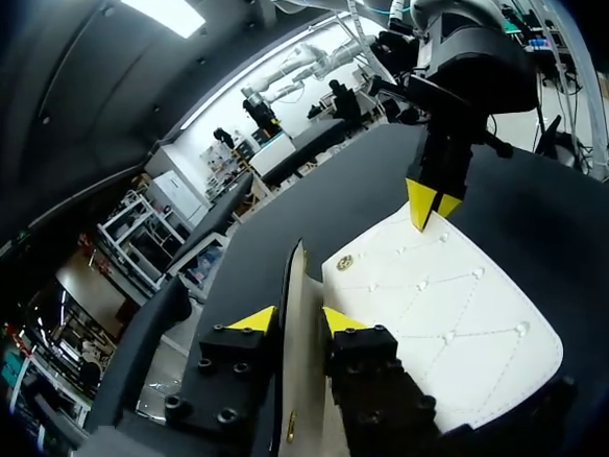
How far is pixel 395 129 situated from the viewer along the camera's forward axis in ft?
1.866

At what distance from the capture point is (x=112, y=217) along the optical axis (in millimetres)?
2587

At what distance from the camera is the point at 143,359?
0.577 metres

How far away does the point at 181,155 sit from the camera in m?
5.297

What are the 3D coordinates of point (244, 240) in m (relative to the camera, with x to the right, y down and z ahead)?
(-0.187, 0.037, 0.673)

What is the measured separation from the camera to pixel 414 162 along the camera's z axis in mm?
165

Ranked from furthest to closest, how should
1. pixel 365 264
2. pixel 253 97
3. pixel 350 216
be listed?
pixel 253 97 → pixel 350 216 → pixel 365 264

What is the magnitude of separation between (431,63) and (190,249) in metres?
1.672

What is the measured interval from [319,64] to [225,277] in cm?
190.3

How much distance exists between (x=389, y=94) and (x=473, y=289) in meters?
0.148

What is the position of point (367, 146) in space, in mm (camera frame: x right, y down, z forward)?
(190, -245, 611)

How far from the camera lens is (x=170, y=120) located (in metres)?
4.622

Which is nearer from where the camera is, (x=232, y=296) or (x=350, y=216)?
(x=350, y=216)

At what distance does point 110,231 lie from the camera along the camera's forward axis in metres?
2.482

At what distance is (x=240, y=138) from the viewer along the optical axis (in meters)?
5.244

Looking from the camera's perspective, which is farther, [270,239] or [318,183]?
[318,183]

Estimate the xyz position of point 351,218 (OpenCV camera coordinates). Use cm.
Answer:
(8.1, -1.7, 37.1)

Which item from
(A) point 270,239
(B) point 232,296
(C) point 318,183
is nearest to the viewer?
(B) point 232,296

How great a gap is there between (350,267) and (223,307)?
330 millimetres

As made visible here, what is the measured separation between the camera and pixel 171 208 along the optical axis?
410.9 cm

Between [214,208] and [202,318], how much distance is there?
2050 millimetres

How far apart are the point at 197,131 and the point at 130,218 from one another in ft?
10.669

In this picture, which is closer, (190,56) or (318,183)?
(318,183)
